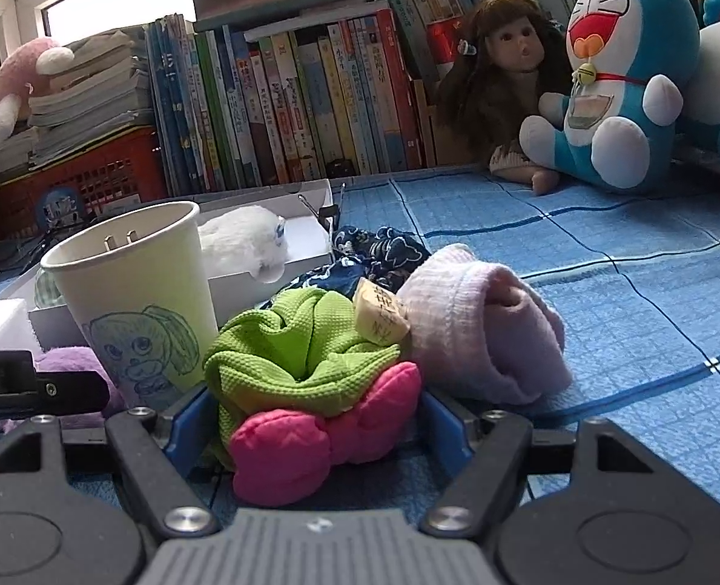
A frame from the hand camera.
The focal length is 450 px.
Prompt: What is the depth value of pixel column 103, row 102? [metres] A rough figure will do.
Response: 0.52 metres

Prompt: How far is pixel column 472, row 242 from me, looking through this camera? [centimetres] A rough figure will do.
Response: 33 centimetres

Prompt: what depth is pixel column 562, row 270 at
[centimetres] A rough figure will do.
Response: 26 centimetres

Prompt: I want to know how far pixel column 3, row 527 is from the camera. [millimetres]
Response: 42 millimetres

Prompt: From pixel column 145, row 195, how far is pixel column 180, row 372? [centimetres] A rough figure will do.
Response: 49 centimetres

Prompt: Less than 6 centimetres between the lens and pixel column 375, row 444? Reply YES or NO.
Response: NO

